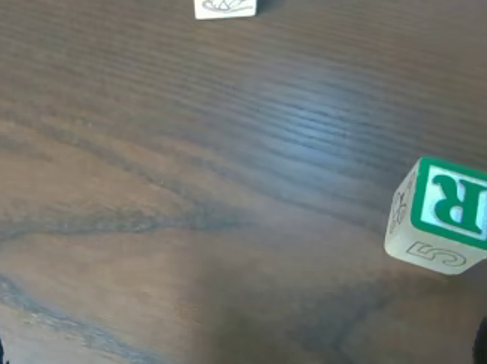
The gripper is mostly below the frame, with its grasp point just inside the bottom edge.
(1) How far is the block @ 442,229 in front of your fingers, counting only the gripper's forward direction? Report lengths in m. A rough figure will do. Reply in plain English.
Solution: The gripper's remaining advance to be level with the block @ 442,229 is 0.07 meters.
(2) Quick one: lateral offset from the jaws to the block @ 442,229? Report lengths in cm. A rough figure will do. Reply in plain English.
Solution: The sideways correction needed to align the end effector with the block @ 442,229 is 7 centimeters to the right.
